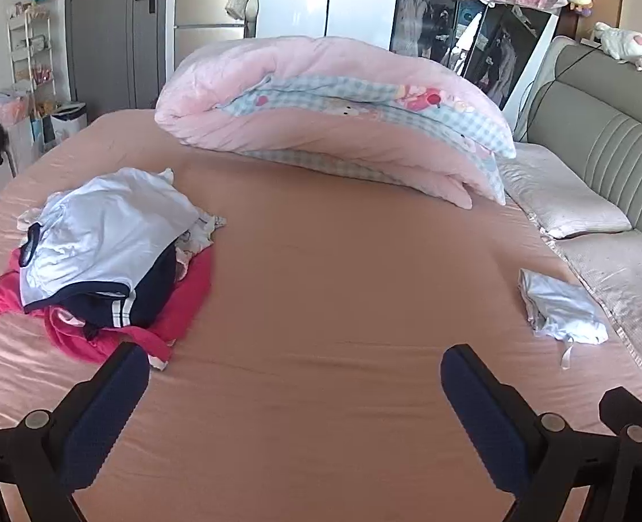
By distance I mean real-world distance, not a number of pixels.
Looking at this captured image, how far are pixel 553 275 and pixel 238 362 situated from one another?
70.2cm

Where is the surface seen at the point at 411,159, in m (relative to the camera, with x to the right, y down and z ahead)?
(0.219, -0.240, 0.802)

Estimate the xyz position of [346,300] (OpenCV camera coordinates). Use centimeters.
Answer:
(4.1, 6.3, 56.3)

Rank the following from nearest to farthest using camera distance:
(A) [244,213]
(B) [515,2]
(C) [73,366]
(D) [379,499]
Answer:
(D) [379,499] < (C) [73,366] < (A) [244,213] < (B) [515,2]

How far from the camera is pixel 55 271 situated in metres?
0.394

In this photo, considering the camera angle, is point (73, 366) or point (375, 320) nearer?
point (73, 366)

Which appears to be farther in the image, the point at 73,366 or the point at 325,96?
the point at 325,96

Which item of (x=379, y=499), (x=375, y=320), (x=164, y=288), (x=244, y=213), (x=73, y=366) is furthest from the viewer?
(x=244, y=213)

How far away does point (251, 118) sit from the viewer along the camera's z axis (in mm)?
780

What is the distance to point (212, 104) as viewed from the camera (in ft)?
2.473

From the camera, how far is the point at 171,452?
1.068 ft

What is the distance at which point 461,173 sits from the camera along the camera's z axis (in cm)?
80.8

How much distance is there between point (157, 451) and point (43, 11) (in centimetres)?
272.4

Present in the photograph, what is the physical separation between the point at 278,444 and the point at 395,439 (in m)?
0.139

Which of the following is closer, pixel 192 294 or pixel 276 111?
pixel 192 294

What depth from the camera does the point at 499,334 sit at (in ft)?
1.765

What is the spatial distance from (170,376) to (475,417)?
1.333 feet

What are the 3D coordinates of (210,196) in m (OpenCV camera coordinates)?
(-0.246, -0.143, 0.753)

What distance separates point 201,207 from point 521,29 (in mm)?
2404

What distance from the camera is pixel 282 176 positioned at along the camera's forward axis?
0.871 metres

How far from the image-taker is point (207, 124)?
762 millimetres

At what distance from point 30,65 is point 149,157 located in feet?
5.829

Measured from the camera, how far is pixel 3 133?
1271 millimetres
